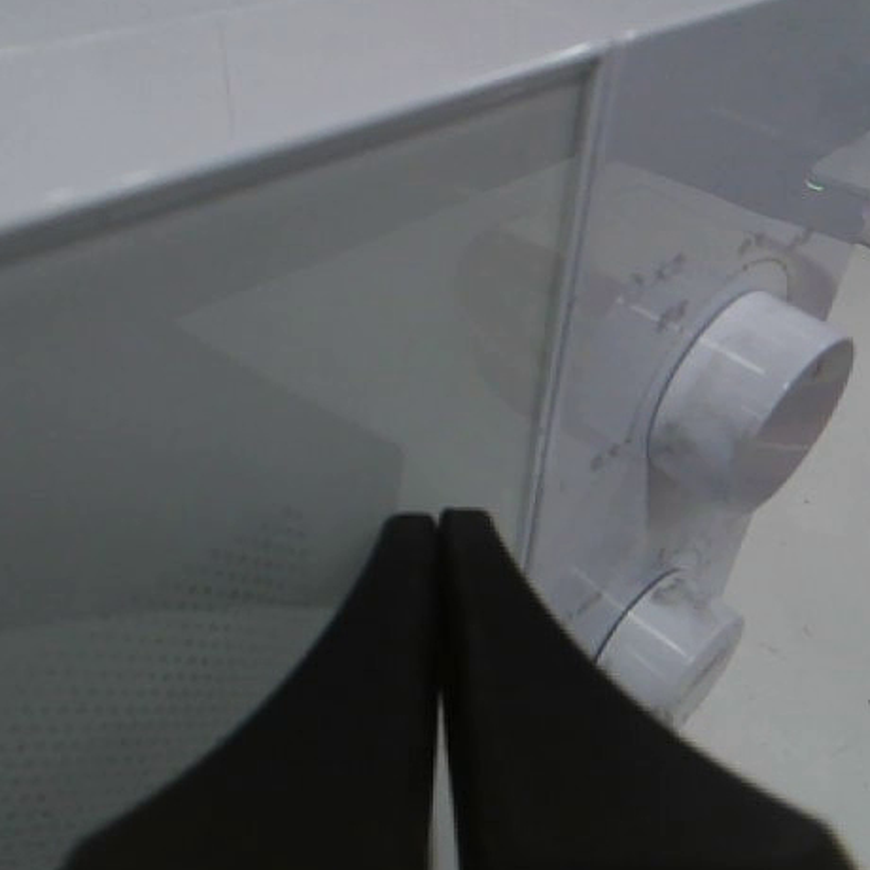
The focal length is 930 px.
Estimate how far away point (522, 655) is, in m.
0.08
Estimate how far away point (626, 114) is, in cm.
11.4
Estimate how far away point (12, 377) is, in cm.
7.7
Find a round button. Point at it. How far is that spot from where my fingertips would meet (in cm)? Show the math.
Where the fingertips would meet: at (434, 646), depth ≈ 12.1 cm
Round button: at (748, 403), depth ≈ 14.9 cm
Ahead = object depth − fingertip depth = 14.9 − 12.1 = 2.8 cm
Right of the fingertips ≈ 5.0 cm
Down from the fingertips ≈ -3.1 cm
Straight-line distance = √(ahead² + right² + down²) = √(2.8² + 5.0² + (-3.1)²) = 6.5 cm
